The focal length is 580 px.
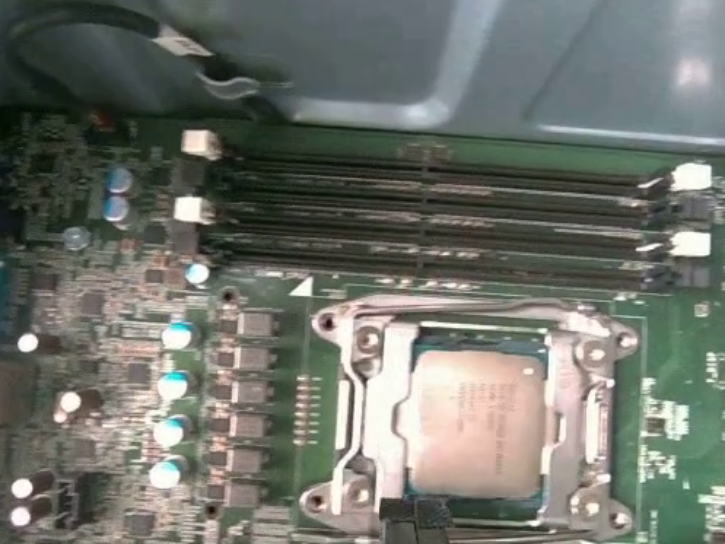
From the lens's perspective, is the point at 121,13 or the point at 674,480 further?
the point at 674,480

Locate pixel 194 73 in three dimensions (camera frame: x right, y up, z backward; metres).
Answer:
(-0.048, 0.056, -0.168)

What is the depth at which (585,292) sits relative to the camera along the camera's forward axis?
7.28 inches

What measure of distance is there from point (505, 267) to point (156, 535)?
0.457 ft

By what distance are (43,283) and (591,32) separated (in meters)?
0.175

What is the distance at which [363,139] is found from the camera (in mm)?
194

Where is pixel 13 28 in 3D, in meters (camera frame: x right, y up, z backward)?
(-0.081, 0.057, -0.139)

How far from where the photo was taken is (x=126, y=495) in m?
0.179

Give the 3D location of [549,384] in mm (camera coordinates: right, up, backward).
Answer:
(58, -35, -176)

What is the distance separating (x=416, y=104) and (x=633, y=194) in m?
0.077

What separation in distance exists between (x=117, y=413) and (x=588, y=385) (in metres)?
0.149

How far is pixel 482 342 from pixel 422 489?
4.9 centimetres

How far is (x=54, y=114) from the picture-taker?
0.196 metres

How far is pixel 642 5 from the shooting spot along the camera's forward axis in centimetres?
12.1

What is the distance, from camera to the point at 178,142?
0.637 ft

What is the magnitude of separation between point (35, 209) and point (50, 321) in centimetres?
3.7

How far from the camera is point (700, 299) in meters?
0.186

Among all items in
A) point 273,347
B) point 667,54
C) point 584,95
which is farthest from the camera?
point 273,347

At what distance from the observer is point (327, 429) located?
0.593 ft

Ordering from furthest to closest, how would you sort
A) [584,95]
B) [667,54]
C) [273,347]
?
[273,347] → [584,95] → [667,54]

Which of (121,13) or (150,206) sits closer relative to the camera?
(121,13)

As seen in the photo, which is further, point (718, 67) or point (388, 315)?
point (388, 315)

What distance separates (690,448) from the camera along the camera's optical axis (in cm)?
17.9
